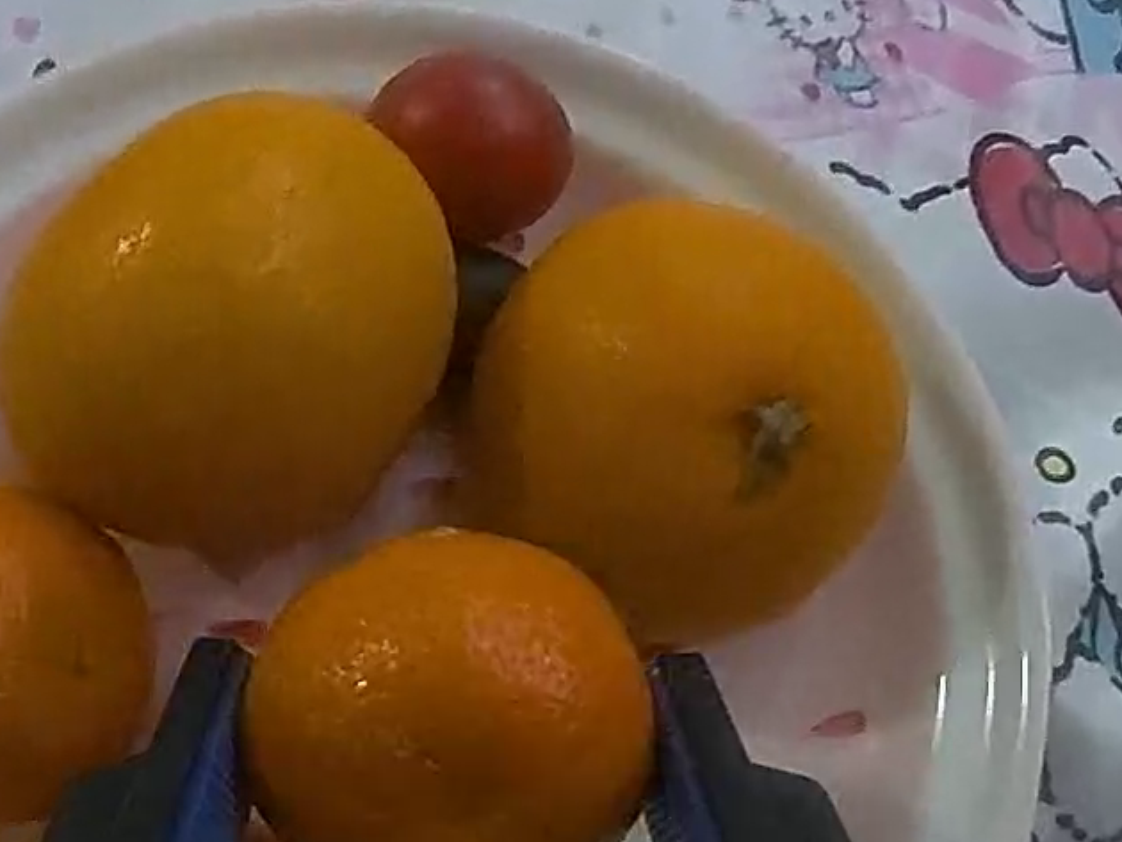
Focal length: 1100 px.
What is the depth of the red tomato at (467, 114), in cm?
17.4
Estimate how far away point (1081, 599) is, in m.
0.17
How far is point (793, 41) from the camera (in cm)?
20.2
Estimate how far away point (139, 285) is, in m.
0.12
